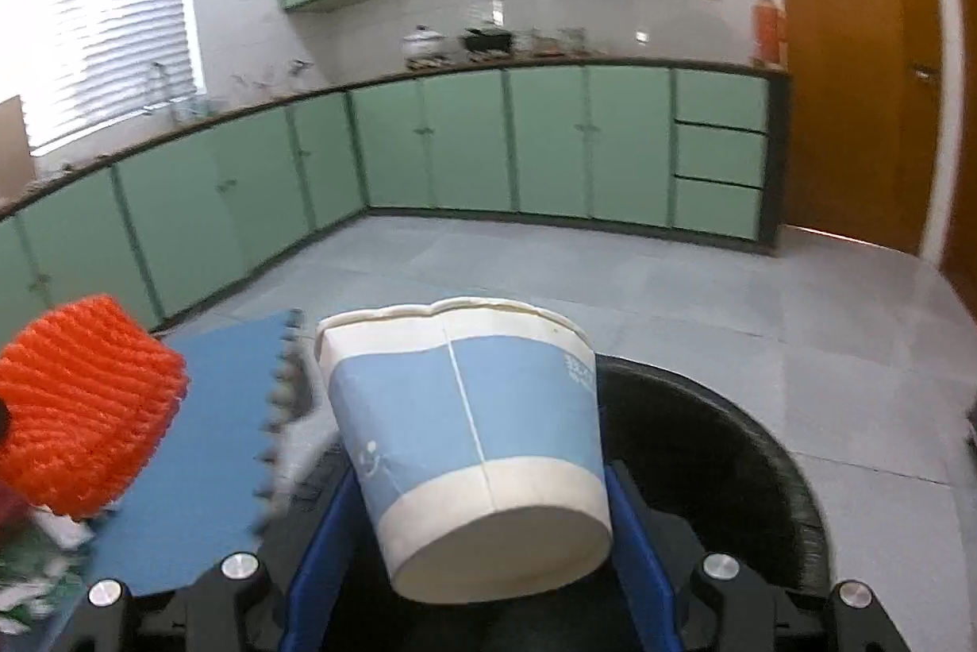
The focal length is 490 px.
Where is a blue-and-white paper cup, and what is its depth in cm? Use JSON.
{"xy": [472, 420], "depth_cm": 9.5}
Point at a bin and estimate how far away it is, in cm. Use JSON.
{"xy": [759, 469], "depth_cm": 27.7}
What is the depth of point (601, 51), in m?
2.023
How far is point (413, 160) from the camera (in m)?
2.306
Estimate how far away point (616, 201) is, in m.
1.944
